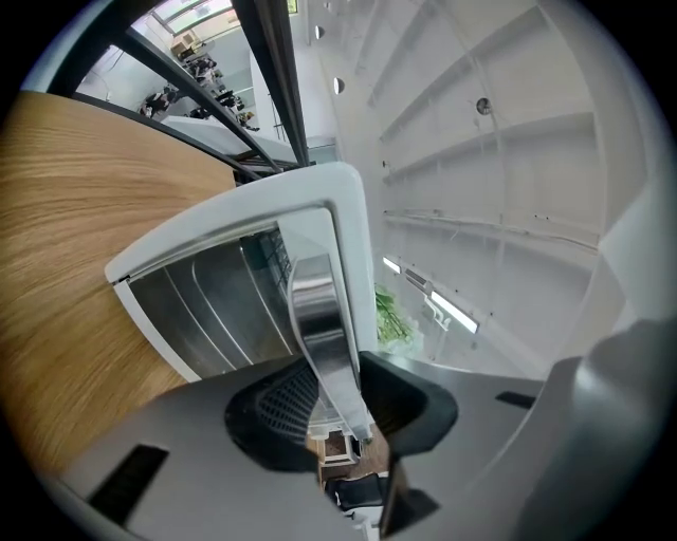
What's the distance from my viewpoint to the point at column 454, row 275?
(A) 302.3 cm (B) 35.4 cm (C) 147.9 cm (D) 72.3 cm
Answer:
A
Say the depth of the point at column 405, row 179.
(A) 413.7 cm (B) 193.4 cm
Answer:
A
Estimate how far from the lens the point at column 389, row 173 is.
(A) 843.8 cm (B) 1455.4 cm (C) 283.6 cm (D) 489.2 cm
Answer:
D
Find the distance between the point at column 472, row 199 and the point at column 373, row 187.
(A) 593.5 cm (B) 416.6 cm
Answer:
B
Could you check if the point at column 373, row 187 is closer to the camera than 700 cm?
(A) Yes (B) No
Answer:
A
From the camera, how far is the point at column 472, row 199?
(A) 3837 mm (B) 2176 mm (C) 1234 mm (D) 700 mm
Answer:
B
